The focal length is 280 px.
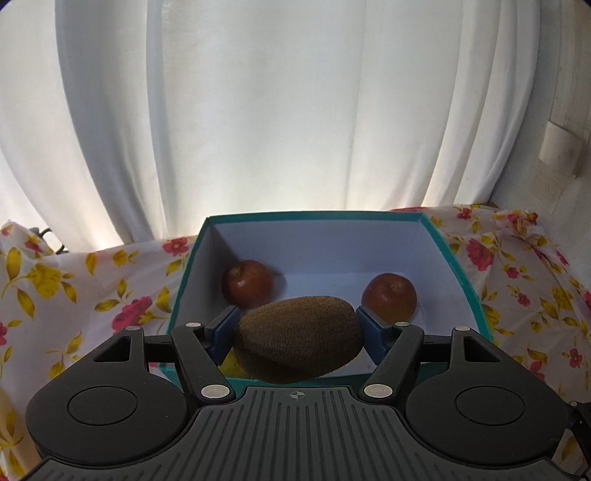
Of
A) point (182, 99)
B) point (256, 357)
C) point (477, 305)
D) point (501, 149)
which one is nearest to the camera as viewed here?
point (256, 357)

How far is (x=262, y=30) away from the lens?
10.74 inches

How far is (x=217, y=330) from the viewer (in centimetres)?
10.4

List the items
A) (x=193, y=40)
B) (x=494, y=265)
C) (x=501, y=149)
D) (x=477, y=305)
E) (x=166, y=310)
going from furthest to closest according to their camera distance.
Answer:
1. (x=501, y=149)
2. (x=494, y=265)
3. (x=166, y=310)
4. (x=193, y=40)
5. (x=477, y=305)

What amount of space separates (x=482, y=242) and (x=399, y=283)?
0.935 ft

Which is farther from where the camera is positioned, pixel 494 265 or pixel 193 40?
pixel 494 265

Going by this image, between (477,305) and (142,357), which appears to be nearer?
(142,357)

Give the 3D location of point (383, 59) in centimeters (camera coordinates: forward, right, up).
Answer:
(32.7, 12.8, 27.2)

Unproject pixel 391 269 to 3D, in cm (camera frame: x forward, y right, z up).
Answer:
(40.2, 14.4, -3.7)

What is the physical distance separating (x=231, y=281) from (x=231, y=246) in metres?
0.052

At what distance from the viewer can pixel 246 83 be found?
1.044 feet

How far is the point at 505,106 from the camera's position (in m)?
0.412

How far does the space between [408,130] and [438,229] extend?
19.8 centimetres

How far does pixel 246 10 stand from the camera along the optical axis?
248mm

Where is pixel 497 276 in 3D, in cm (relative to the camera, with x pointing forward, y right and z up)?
(39.3, 35.5, -5.6)

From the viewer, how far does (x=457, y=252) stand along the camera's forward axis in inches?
17.35

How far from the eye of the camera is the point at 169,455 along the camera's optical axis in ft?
0.126

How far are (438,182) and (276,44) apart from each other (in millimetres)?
403

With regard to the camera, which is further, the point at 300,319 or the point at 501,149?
the point at 501,149

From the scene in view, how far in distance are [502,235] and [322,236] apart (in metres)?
0.424

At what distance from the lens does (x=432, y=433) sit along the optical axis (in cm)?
4.4

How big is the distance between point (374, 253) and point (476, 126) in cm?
34.4

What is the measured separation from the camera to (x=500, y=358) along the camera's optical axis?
0.064 m
